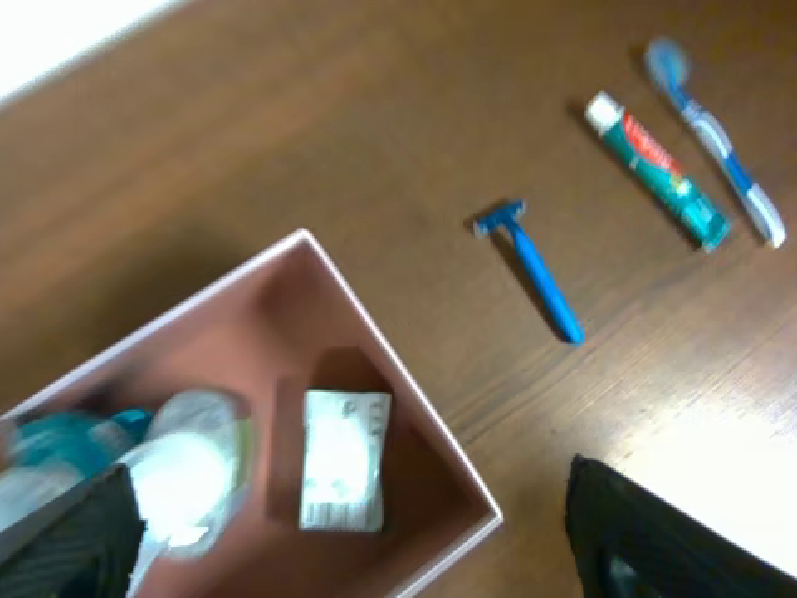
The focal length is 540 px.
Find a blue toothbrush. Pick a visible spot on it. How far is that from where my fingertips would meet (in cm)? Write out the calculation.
Where the fingertips would meet: pixel (353, 491), depth ~ 9.5 cm
Blue toothbrush: pixel (664, 57), depth ~ 43.9 cm
Forward = object depth - fingertip depth = 43.9 - 9.5 = 34.4 cm
Right of the fingertips ~ 25.2 cm
Down from the fingertips ~ -23.3 cm
Total distance = sqrt(forward**2 + right**2 + down**2) = sqrt(34.4**2 + 25.2**2 + (-23.3)**2) = 48.6 cm
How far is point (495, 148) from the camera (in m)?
0.425
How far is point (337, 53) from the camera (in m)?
0.433
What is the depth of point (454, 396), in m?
0.385
